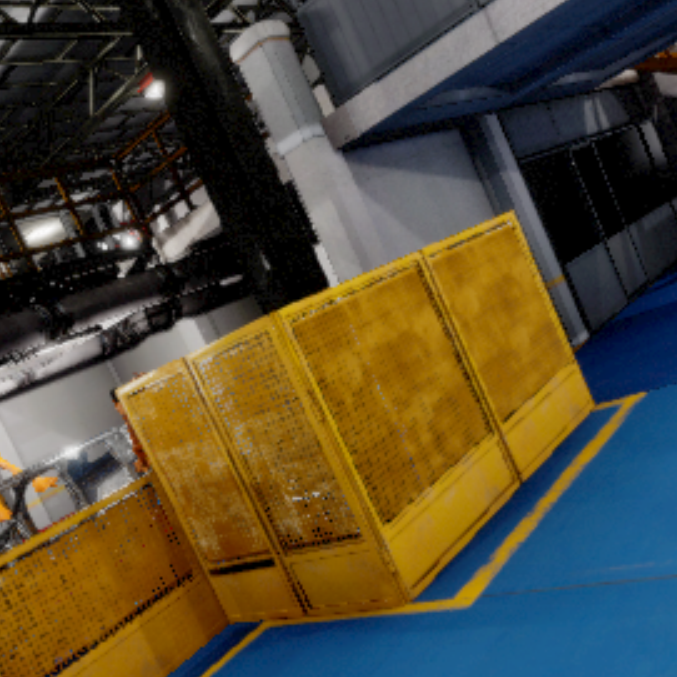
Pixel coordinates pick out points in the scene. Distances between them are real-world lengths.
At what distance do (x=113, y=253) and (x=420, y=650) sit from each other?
27.4 ft

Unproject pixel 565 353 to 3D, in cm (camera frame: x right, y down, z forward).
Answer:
(238, 20, 851)

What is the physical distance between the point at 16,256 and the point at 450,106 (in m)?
5.91

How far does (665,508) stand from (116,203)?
2748cm

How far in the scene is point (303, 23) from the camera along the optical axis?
9614 mm

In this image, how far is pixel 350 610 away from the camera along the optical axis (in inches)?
229

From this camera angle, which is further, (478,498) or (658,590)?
(478,498)

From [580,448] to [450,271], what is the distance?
6.61ft

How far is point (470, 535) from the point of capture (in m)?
6.27

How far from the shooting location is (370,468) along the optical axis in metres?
5.69

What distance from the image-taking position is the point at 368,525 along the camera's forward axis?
5506 mm

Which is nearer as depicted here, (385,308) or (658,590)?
(658,590)

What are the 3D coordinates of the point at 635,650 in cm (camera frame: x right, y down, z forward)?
(143, 152, 378)

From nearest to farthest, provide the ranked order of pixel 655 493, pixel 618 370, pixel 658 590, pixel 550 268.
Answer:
pixel 658 590 → pixel 655 493 → pixel 618 370 → pixel 550 268

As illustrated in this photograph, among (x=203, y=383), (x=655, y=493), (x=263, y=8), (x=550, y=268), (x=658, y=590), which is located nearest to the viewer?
(x=658, y=590)

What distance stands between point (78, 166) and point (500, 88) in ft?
19.9

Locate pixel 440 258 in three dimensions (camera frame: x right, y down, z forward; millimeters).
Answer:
(901, -677, 7258)

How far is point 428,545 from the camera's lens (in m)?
5.88

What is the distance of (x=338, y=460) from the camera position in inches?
216

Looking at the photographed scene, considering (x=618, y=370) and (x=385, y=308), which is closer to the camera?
(x=385, y=308)

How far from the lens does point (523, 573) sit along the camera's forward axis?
520 cm

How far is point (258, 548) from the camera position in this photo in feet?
20.5

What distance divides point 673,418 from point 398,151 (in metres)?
5.68
